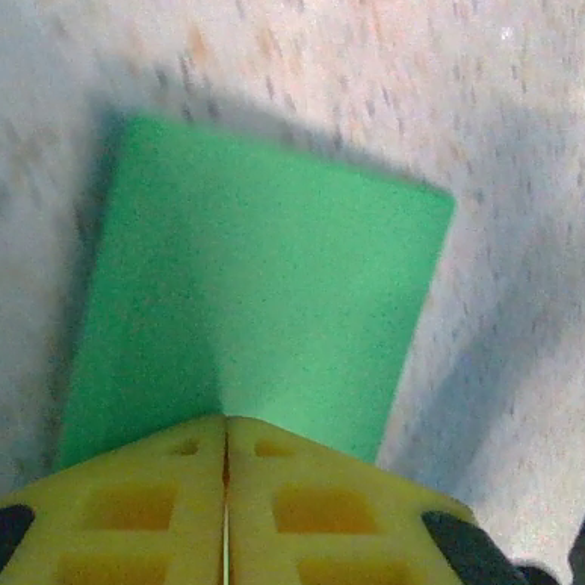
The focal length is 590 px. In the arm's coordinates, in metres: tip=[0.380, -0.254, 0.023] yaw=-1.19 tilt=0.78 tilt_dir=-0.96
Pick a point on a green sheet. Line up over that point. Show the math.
Green sheet: pixel (263, 274)
Going straight down, the gripper lands at: (187, 422)
Offset right in the image ≈ 0.009 m
Offset up in the image ≈ 0.026 m
Image right, in the arm's axes = (cos(yaw), sin(yaw)) = (cos(-1.19), sin(-1.19)) = (0.372, -0.928)
Image up, in the arm's axes = (-sin(yaw), cos(yaw)) = (0.928, 0.372)
Move = offset right · image right + offset up · image up = 0.009 · (0.372, -0.928) + 0.026 · (0.928, 0.372) = (0.027, 0.001) m
Goal = tip + move = (0.380, -0.254) + (0.027, 0.001) = (0.407, -0.253) m
Distance to move = √(0.027² + 0.001²) = 0.027 m
Lined up already (within 0.02 m)? 0.027 ≥ 0.02, so no
